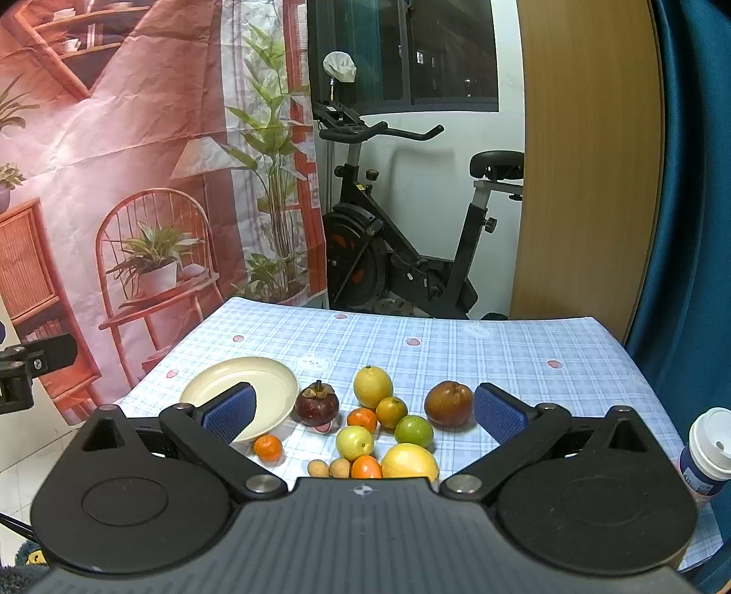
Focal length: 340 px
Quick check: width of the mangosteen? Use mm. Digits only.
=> 60
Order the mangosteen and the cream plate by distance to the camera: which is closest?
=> mangosteen
